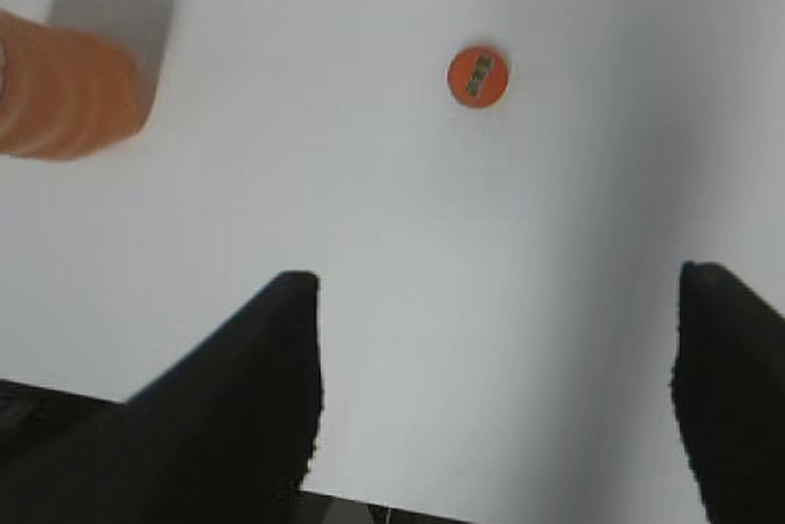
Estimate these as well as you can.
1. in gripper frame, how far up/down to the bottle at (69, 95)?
Down: 3.1cm.
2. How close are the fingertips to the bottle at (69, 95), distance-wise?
26.7cm.
